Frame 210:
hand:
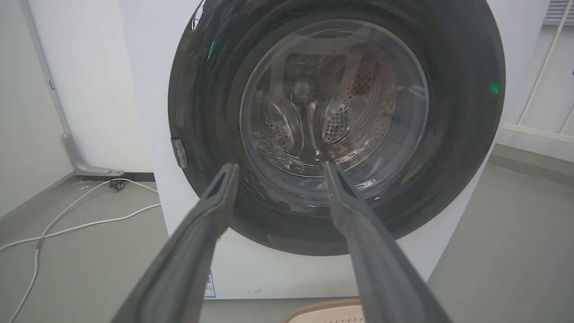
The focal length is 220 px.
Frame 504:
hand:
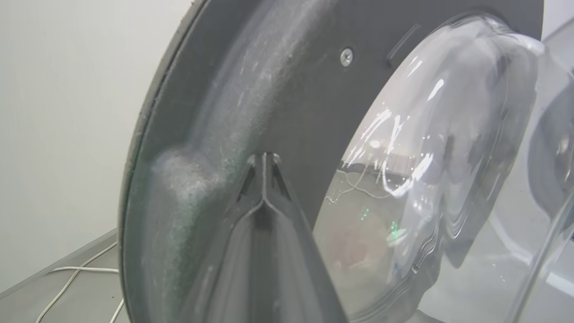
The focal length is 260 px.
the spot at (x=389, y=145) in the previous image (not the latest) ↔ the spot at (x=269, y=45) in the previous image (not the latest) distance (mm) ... 285
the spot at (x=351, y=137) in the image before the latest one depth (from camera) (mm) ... 434
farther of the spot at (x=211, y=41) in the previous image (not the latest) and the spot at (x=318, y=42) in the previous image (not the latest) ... spot at (x=318, y=42) in the previous image (not the latest)
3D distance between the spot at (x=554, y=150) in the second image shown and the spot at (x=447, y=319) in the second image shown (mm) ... 415
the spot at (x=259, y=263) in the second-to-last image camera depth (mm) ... 494
